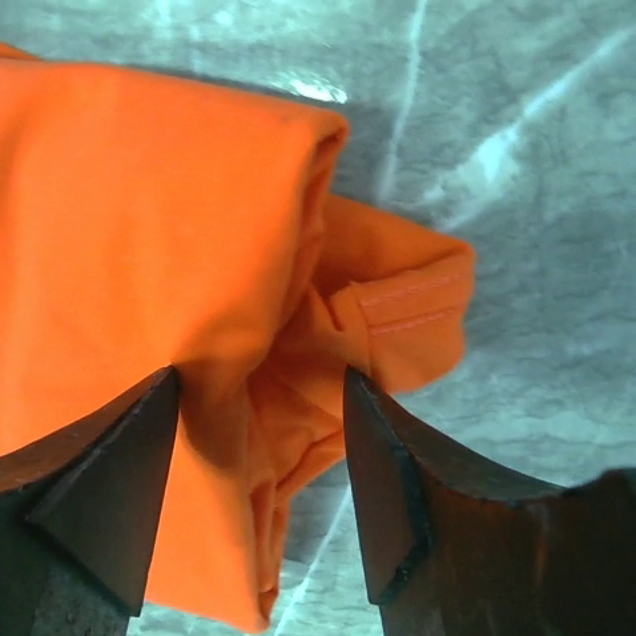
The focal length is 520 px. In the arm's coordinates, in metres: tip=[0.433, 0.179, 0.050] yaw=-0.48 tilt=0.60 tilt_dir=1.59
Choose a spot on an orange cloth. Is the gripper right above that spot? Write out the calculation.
Orange cloth: at (63, 232)
Where the gripper would land: (260, 379)
Offset right in the image ≈ -0.064 m
Offset up in the image ≈ 0.039 m
Image right, in the arm's axes = (cos(yaw), sin(yaw)) = (cos(-0.48), sin(-0.48)) = (0.887, -0.462)
Image up, in the arm's axes = (-sin(yaw), cos(yaw)) = (0.462, 0.887)
Move = offset right × image right + offset up × image up = -0.064 × (0.887, -0.462) + 0.039 × (0.462, 0.887) = (-0.039, 0.064) m
Target = tip + move = (0.433, 0.179) + (-0.039, 0.064) = (0.394, 0.243) m
Length of the move = √((-0.039)² + 0.064²) = 0.075 m
Lined up (within 0.02 m)? 0.075 ≥ 0.02, so no
